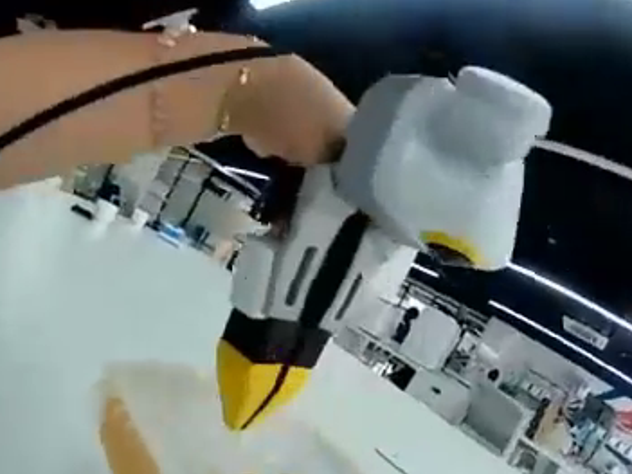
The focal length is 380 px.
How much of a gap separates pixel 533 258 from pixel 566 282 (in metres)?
0.527

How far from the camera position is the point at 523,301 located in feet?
14.998

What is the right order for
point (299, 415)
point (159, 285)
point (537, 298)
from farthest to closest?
1. point (537, 298)
2. point (159, 285)
3. point (299, 415)

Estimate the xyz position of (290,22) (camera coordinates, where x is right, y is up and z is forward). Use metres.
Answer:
(-0.159, 1.975, 3.066)

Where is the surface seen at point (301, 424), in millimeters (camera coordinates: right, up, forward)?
(-14, -226, 421)

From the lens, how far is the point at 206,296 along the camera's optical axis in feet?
2.652

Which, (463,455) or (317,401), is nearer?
(317,401)

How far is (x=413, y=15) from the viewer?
233.7 cm

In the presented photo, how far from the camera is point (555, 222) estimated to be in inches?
126.67

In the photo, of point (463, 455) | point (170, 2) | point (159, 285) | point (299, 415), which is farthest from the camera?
point (170, 2)

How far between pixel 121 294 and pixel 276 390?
388 mm

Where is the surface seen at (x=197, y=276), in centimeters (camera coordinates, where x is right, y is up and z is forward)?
(-31.3, -10.0, 96.8)

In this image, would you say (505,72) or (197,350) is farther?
(505,72)

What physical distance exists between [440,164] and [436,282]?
5.163 m

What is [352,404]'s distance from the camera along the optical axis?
0.654 metres

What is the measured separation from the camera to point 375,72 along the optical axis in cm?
323.4

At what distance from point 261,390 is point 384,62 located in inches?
131.47

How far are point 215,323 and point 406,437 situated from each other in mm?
423

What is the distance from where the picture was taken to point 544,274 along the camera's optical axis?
411.9 centimetres

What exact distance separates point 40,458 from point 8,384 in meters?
0.067

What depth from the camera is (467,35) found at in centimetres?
222.6

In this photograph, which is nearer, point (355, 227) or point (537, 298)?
point (355, 227)

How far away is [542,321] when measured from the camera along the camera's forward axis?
4421 millimetres
